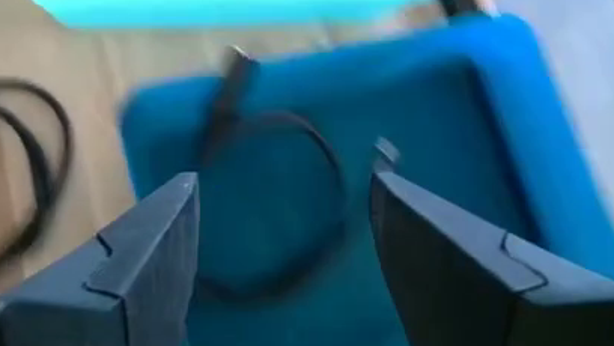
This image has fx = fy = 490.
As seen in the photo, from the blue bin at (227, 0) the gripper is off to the right.
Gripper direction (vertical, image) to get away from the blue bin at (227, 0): down.
